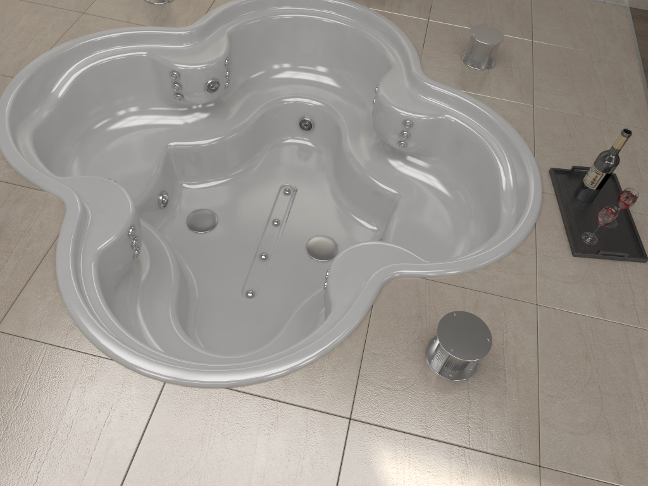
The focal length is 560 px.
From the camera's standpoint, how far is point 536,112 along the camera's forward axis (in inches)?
91.6

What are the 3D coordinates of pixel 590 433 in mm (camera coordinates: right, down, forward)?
(715, 512, 1505)

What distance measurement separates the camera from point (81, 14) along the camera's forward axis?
2.48m

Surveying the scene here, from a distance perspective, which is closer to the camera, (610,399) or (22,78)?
(610,399)

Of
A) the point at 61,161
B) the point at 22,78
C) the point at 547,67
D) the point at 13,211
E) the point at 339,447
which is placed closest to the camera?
the point at 339,447

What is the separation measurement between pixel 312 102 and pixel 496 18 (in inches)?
38.9

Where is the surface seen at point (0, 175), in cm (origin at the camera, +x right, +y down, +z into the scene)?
(-108, -23, 188)

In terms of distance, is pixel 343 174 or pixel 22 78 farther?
pixel 343 174

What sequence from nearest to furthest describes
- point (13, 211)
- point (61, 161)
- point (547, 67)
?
point (13, 211)
point (61, 161)
point (547, 67)

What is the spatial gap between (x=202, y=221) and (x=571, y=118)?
168 centimetres

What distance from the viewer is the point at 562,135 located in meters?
2.25

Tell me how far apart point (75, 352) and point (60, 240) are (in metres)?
0.39

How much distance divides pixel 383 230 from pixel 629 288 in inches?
44.4

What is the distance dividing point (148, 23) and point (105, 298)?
133cm

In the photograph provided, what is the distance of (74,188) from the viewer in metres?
1.93

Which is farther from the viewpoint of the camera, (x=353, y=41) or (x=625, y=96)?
(x=353, y=41)

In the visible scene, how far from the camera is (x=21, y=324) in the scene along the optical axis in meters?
1.56

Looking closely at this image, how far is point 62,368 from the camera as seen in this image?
1492mm

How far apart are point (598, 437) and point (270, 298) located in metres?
1.36

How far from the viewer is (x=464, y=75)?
244 cm

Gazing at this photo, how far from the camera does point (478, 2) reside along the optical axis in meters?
2.83

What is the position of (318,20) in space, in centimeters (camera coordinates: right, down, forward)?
(-3, -108, 273)

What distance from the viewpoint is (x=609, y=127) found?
231cm
